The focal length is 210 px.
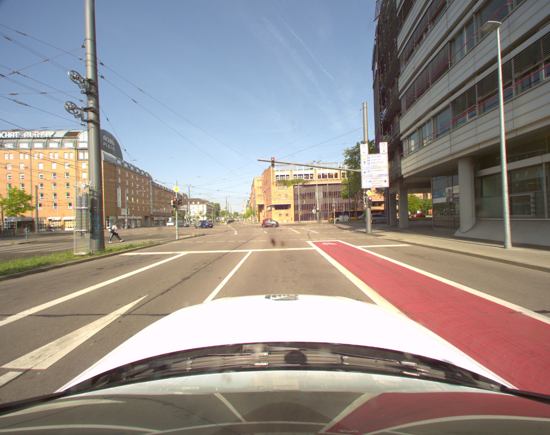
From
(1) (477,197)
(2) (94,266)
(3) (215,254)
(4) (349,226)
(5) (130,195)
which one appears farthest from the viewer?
(5) (130,195)

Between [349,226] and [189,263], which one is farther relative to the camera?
[349,226]

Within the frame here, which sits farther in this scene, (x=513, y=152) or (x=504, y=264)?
(x=513, y=152)

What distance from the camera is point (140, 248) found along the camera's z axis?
1045 centimetres

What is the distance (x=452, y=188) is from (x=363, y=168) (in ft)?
20.9

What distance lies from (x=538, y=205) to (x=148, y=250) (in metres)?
17.0

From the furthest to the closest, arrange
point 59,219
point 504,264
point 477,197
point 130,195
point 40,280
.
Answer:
point 130,195 → point 59,219 → point 477,197 → point 504,264 → point 40,280

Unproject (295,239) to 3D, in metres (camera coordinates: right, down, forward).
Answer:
(1.17, 1.59, 14.20)

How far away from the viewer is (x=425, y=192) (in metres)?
23.9

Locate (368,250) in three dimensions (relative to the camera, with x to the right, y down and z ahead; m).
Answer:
(3.87, 1.48, 8.93)

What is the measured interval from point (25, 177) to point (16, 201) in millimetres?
21872

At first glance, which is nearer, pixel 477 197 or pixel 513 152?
pixel 513 152

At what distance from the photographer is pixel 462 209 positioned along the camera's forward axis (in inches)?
432

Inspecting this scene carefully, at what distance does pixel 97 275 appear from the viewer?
18.6 ft

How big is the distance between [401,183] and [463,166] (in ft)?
31.7

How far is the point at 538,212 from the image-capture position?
8329 millimetres

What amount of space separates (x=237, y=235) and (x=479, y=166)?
16824 mm

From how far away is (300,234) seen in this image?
18827 mm

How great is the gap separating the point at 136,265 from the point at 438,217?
63.1 ft

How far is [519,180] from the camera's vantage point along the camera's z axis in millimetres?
10996

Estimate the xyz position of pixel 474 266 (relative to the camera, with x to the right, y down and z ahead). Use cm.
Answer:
(565, 143, 595)

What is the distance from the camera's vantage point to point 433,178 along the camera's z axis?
1626cm

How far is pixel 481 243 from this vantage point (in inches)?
366
